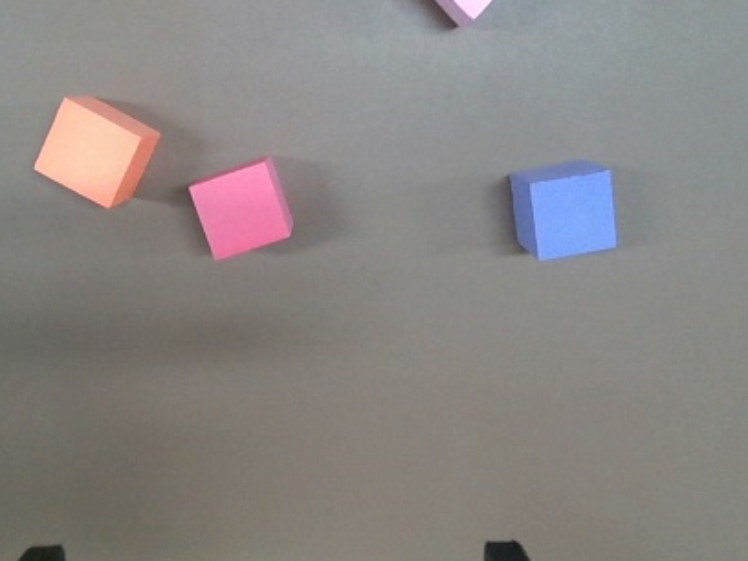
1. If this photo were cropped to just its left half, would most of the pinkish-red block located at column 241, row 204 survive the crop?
yes
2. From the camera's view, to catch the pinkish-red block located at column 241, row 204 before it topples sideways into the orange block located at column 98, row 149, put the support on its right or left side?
left
